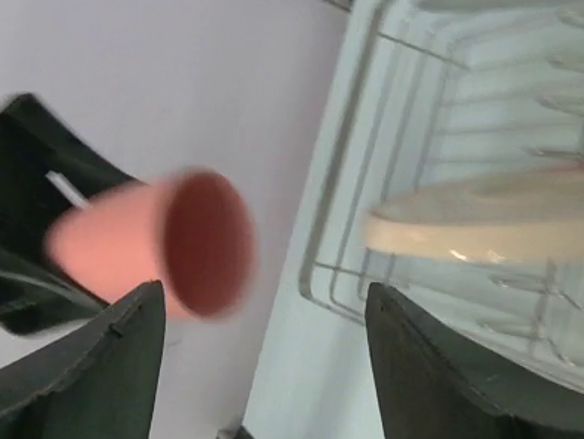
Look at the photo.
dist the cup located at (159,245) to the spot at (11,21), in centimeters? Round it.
66
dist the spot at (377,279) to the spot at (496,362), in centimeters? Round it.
56
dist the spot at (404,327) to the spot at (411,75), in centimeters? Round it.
62
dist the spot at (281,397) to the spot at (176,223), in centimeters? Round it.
53
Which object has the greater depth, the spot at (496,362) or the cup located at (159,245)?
cup located at (159,245)
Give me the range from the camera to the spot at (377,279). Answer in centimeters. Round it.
65
